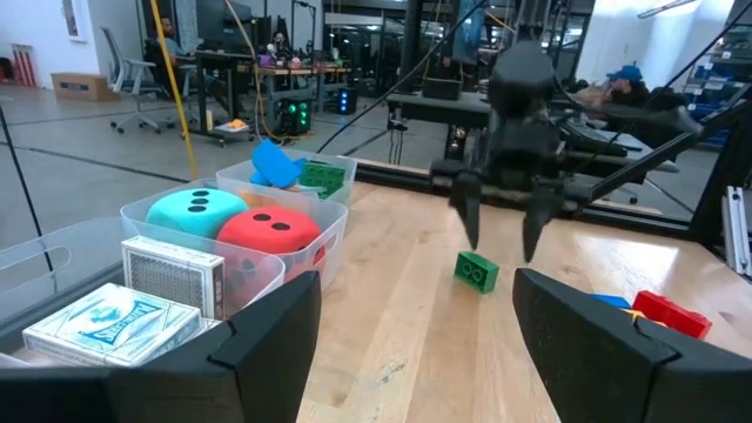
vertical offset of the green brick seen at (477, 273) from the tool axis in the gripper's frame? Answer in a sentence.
You'd move 17.1 centimetres down.
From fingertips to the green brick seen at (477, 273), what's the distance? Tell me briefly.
37.8 centimetres away.
